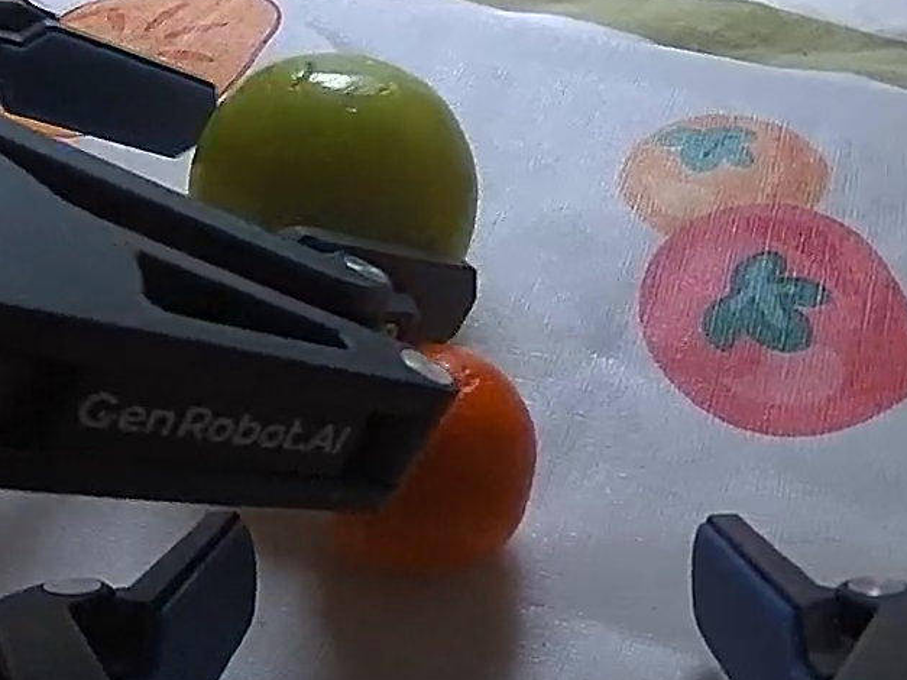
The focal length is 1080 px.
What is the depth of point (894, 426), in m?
0.188
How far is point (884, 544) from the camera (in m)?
0.170
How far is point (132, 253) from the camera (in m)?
0.105
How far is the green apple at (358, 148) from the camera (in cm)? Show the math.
Actual size ≈ 4.9 cm
Opposite edges: (208, 124), (475, 168)
Apparent size = √((475 − 208)² + (168 − 124)²) = 271 px
Distance = focal length × actual size / apparent size = 1080 × 4.9 / 271 = 19.5 cm
